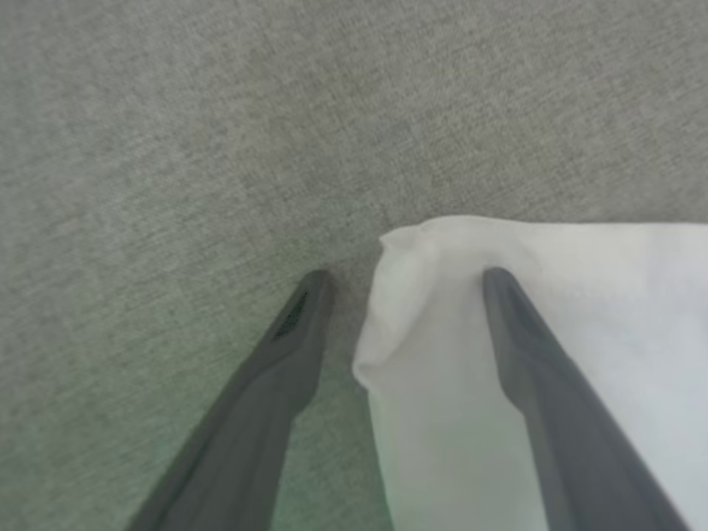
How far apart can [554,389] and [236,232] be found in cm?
6.8

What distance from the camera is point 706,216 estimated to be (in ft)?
0.266

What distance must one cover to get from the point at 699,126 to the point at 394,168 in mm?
69

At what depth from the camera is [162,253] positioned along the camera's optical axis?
93 mm

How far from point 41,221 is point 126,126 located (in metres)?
0.026

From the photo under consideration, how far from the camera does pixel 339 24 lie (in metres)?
0.087

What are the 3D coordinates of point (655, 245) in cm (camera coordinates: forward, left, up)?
(8.4, -6.7, 0.4)

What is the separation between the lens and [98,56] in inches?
3.66

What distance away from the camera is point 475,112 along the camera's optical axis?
86 millimetres

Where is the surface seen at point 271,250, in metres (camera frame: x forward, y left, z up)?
(0.091, 0.017, 0.003)

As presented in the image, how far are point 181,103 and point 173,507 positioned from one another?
73mm

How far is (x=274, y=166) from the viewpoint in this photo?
90 mm

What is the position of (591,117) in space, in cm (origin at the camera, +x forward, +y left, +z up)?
(8.3, -5.1, 3.2)

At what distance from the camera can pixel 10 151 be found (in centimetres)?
9.6

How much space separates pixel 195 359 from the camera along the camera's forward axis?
0.094 meters

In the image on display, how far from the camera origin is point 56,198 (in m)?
0.095

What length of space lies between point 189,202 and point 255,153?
17 mm
